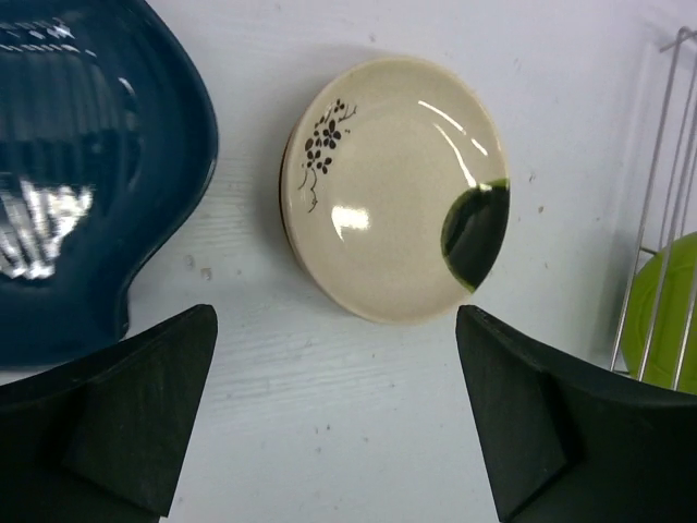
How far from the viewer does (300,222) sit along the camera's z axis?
0.221 metres

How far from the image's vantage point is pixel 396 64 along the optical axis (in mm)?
236

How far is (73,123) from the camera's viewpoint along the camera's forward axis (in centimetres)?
17.5

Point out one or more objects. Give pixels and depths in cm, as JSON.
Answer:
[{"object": "dark blue teardrop plate", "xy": [76, 163], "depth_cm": 17.8}, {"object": "lime green plate", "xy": [674, 316], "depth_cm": 31.7}, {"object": "cream plate", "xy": [387, 185], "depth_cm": 25.6}]

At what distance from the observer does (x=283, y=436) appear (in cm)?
26.8

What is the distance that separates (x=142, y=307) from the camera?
0.228 m

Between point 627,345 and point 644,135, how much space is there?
7.68 inches

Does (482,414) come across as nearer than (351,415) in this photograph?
Yes

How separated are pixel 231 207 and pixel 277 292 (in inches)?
2.24

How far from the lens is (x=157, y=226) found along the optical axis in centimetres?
19.4

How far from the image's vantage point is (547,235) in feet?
1.146

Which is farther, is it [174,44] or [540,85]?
[540,85]

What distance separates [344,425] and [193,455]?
0.096m

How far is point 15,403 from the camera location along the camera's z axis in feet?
0.216

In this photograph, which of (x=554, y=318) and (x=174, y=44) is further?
(x=554, y=318)

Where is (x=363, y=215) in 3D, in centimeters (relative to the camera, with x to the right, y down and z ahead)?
(0.7, -3.1, 25.1)

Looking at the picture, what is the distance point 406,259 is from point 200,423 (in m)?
0.156

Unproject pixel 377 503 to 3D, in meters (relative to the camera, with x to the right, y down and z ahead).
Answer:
(0.018, 0.168, 0.301)
